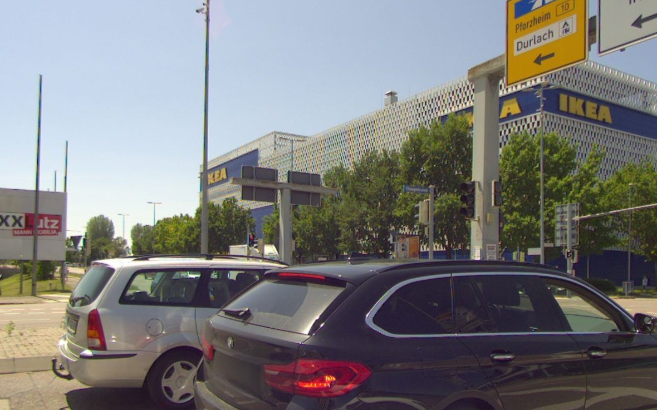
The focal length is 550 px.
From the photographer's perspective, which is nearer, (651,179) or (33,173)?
(33,173)

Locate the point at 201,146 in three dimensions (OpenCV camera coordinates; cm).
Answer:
(-561, -244, 2410)

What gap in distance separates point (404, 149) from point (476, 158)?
185 ft

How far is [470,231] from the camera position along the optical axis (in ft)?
41.7

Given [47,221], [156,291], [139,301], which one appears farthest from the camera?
[47,221]

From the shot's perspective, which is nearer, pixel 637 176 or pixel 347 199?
pixel 637 176

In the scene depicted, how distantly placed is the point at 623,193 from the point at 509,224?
12920mm

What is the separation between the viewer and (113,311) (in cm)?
490

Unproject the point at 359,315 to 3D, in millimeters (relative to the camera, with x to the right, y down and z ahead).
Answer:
(169, 588, 2995)

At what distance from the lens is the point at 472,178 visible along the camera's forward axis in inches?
500

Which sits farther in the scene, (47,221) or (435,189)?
(435,189)

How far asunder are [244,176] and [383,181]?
156 ft

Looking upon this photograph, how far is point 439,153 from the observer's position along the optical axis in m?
63.5

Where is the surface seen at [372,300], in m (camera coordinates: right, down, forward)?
(0.26, 0.54, 3.22)

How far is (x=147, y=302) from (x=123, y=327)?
32 centimetres

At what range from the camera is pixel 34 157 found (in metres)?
28.6

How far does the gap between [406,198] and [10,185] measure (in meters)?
42.8

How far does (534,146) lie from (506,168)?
12.6 ft

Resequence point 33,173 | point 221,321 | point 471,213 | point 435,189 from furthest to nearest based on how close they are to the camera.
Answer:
1. point 435,189
2. point 33,173
3. point 471,213
4. point 221,321

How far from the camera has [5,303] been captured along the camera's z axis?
825 inches

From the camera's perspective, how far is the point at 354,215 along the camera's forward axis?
2922 inches

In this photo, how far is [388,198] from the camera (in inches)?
3184

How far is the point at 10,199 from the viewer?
3274cm
